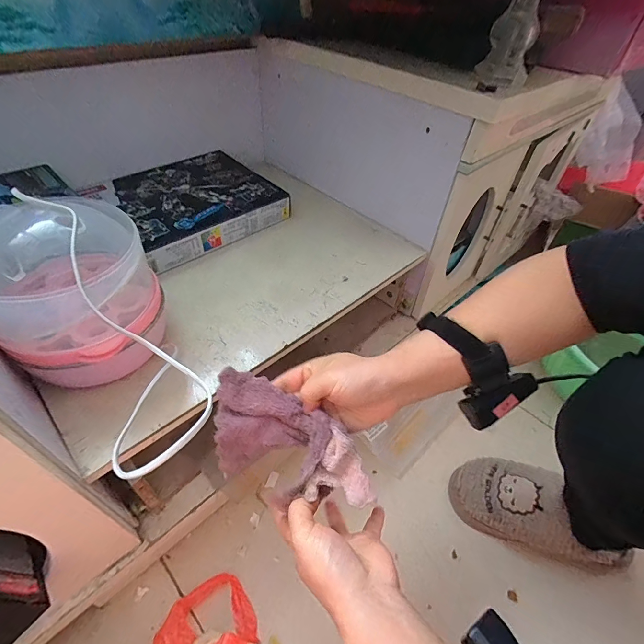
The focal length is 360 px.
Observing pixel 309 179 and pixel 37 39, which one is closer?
pixel 37 39

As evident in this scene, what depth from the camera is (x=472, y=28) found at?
0.46 meters

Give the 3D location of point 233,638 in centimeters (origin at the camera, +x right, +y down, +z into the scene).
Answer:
(-7.6, 26.9, 30.5)

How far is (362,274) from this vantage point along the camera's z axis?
21.29 inches

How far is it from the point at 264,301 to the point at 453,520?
0.43 meters

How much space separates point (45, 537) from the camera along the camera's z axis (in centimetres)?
36.7

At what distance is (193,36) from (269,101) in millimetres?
178

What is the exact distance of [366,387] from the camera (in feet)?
1.05

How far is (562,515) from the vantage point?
47.2 cm

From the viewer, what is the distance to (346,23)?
0.60 metres

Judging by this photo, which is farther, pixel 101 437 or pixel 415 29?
pixel 415 29

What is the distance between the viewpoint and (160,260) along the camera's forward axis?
1.643ft

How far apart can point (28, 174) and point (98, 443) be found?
40.8cm

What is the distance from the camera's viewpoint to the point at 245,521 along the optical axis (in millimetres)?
521

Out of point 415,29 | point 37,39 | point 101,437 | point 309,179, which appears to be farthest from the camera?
point 309,179

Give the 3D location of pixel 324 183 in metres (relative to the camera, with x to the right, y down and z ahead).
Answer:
(0.004, -0.267, 0.690)

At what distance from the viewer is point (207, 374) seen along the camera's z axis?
40.0cm

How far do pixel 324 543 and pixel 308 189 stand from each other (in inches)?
24.25

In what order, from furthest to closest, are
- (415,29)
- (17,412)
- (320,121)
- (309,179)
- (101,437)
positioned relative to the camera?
(309,179) → (320,121) → (415,29) → (101,437) → (17,412)

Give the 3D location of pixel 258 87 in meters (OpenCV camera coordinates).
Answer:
(-0.119, -0.438, 0.671)

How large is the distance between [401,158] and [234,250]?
0.979 ft

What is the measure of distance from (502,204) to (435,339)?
17.33 inches

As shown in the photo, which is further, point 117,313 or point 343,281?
point 343,281
